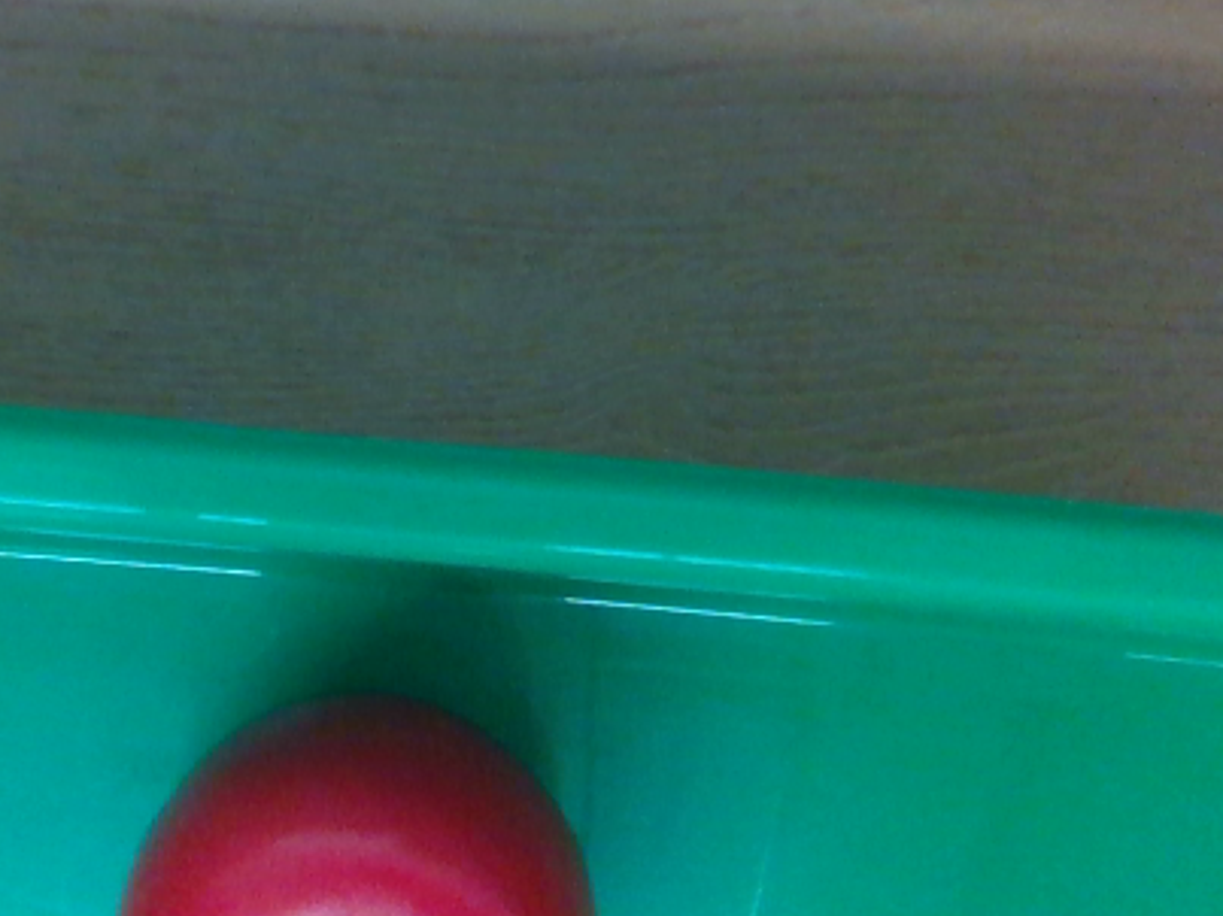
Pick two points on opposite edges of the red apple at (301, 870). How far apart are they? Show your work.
Physical size ≈ 7.0 cm
Edge pixels: (135, 870), (584, 870)
Apparent size = 584 - 135 = 449 px
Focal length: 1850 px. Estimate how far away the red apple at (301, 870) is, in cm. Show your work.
Distance from the camera = focal length * physical size / apparent size = 1850 * 7.0 / 449 = 28.8 cm
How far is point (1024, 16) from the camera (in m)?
0.341
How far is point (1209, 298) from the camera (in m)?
0.342
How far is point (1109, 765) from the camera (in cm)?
34.0
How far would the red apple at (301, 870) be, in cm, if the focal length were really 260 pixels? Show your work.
Distance from the camera = focal length * physical size / apparent size = 260 * 7.0 / 449 = 4.1 cm
